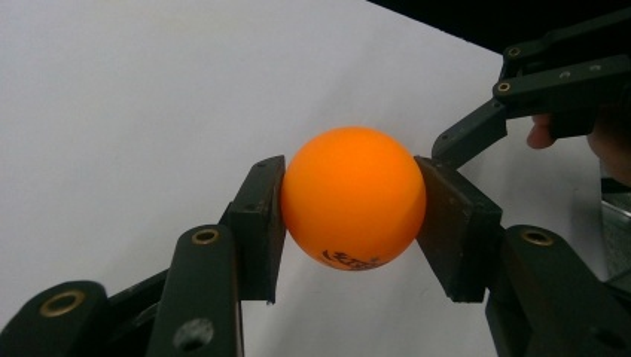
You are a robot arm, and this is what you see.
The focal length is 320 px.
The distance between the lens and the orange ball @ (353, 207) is 6.8 cm.
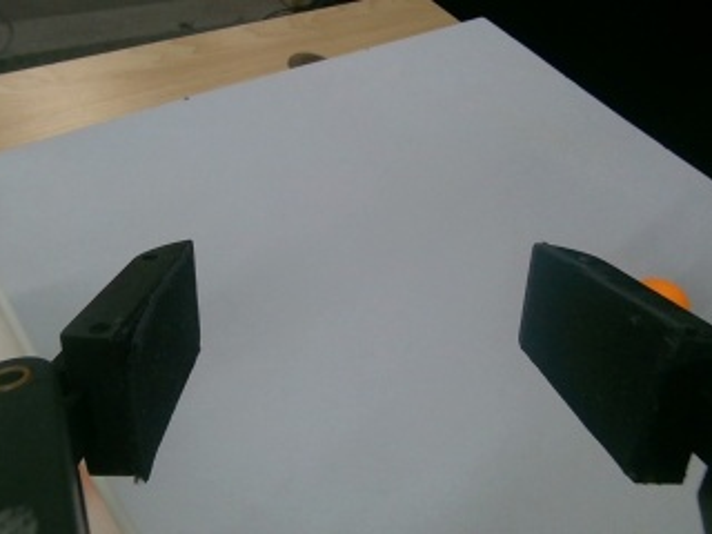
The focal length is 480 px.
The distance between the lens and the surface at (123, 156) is 31.1 cm.
